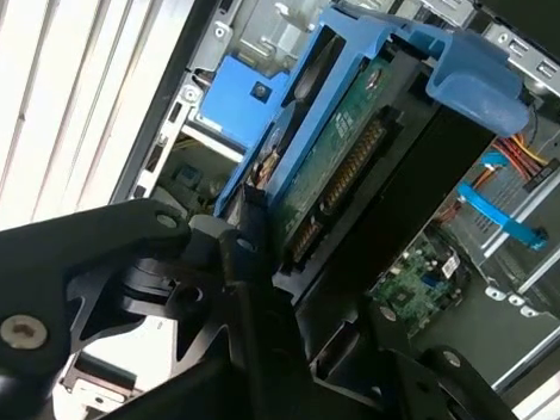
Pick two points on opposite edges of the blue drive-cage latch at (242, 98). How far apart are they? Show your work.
Physical size ≈ 4.2 cm
Opposite edges: (223, 135), (257, 71)
Apparent size = √((257 − 223)² + (135 − 71)²) = 72 px
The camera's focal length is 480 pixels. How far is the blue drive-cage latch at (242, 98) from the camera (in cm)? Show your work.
Distance from the camera = focal length × physical size / apparent size = 480 × 4.2 / 72 = 28.0 cm
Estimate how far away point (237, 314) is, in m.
0.089
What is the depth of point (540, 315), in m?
0.383
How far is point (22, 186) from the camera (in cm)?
49.8
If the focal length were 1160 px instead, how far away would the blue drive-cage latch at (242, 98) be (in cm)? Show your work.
Distance from the camera = focal length × physical size / apparent size = 1160 × 4.2 / 72 = 67.7 cm
